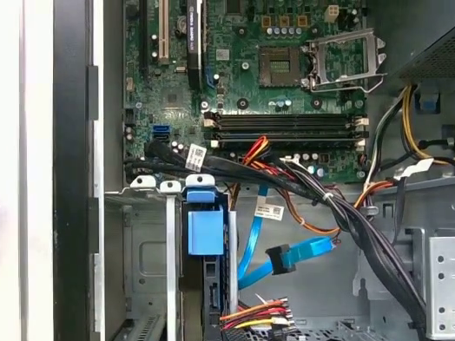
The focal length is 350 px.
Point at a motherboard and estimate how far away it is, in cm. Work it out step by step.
Location: (218, 80)
Opposite edges: (124, 91), (364, 91)
Span in the image = 364 - 124 = 240 px
True span ≈ 24.2 cm
Depth = focal length × true span / span in the image = 350 × 24.2 / 240 = 35.3 cm
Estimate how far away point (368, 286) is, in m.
0.302
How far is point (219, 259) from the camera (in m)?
0.211
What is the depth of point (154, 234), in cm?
36.1
